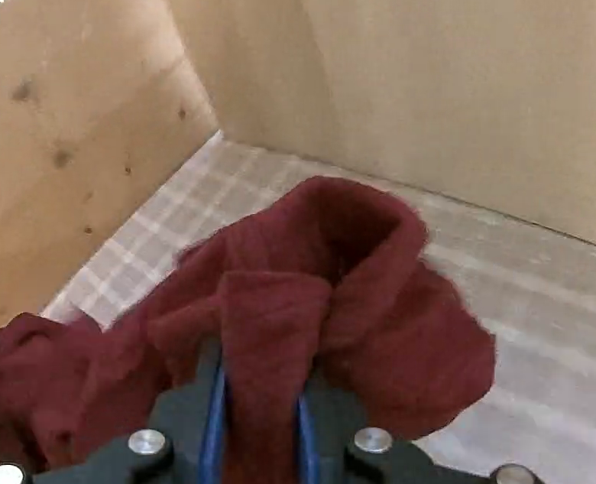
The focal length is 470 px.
Is the point at (47, 164) farther from the camera than the point at (505, 115)?
A. No
B. Yes
Answer:
B.
How far off is the point at (41, 21) from whoever took this picture?
A. 21 cm
B. 36 cm
Answer:
B.
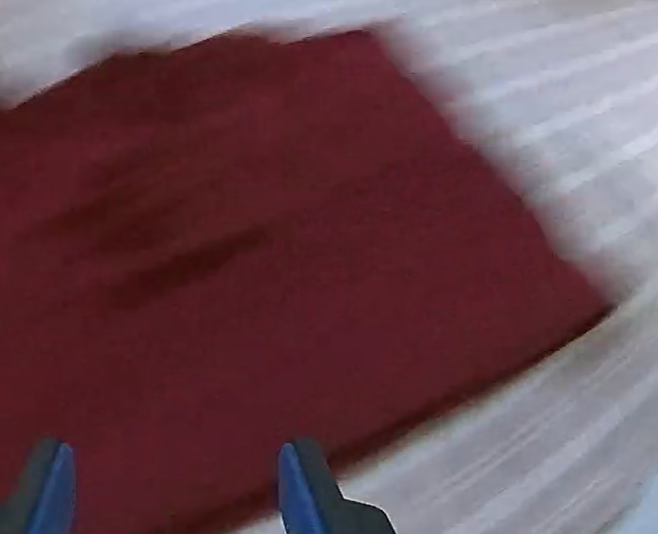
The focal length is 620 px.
Is the point at (387, 74) farther from the camera than the point at (1, 118)?
A. No
B. Yes
Answer:
B.
How far off is the point at (121, 256) from whoever took this picture?
A. 39 cm
B. 26 cm
Answer:
B.
